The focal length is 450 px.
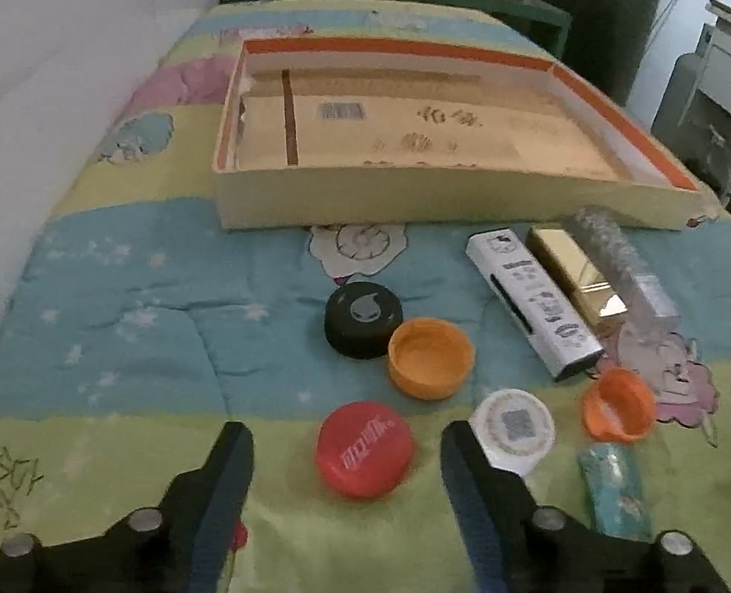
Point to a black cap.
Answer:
[364, 319]

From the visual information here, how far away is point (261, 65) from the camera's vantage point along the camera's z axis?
0.347m

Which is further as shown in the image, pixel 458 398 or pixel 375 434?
pixel 458 398

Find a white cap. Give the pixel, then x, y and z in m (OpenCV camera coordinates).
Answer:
[515,428], at (0.050, 0.043, 0.138)

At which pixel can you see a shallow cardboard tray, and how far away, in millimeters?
[449, 202], 215 millimeters

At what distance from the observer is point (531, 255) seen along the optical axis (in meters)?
0.200

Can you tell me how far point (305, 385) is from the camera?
0.154 metres

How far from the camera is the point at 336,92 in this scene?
323mm

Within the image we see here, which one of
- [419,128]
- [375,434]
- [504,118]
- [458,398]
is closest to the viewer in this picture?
[375,434]

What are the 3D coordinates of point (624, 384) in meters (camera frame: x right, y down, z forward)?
(0.103, 0.034, 0.155)

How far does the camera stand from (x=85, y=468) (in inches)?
4.76

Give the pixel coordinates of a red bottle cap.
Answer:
(366,459)

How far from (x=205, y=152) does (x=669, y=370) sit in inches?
11.05

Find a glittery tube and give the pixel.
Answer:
(622, 260)

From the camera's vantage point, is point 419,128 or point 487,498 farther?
point 419,128

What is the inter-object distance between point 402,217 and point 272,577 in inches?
6.57

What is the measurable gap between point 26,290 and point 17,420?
0.072m

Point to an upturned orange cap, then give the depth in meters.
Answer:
(429, 355), 0.161 meters

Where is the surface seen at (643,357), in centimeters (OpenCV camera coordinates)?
(12.8, 2.7, 17.7)

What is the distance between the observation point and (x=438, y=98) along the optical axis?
1.101ft

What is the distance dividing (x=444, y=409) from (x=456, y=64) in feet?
1.135

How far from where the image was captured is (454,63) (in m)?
0.375

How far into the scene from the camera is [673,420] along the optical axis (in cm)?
15.5
